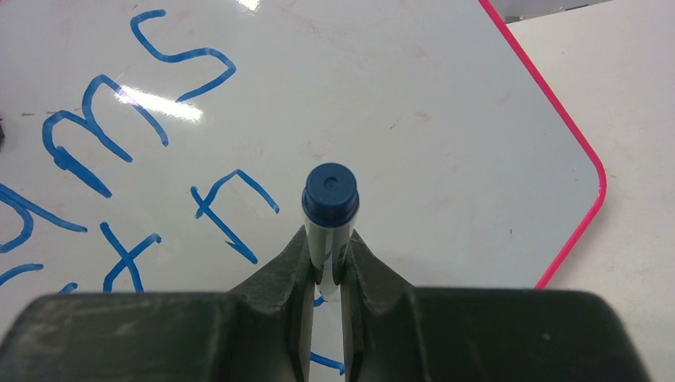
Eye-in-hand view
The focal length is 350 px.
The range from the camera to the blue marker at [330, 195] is 7.1 centimeters.
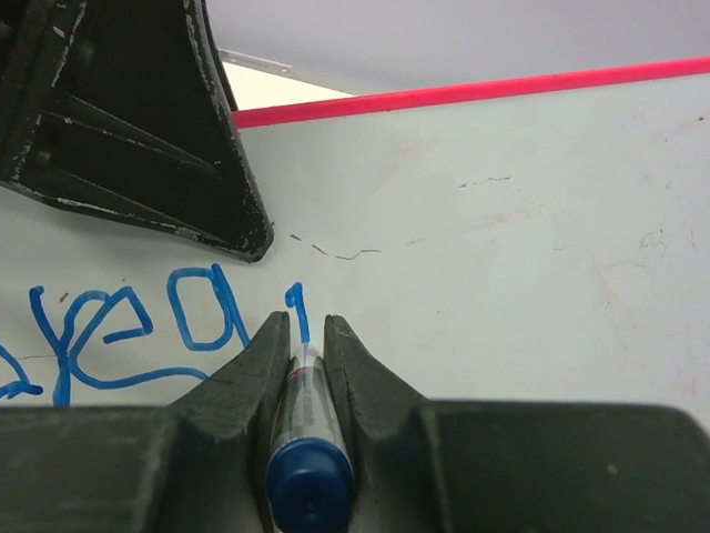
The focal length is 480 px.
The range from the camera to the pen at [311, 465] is 6.7 centimeters.
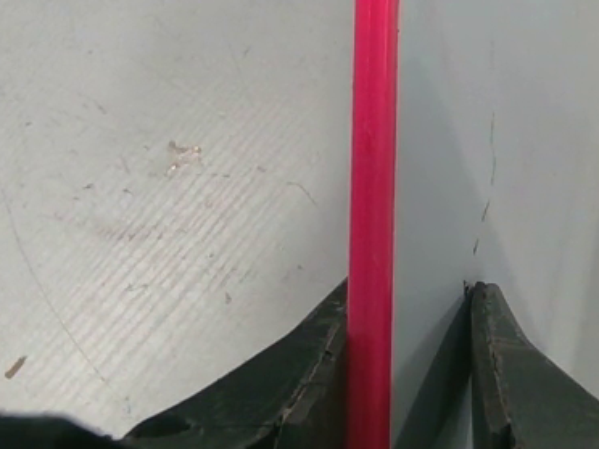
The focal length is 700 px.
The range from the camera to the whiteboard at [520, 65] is 16.8 centimeters.
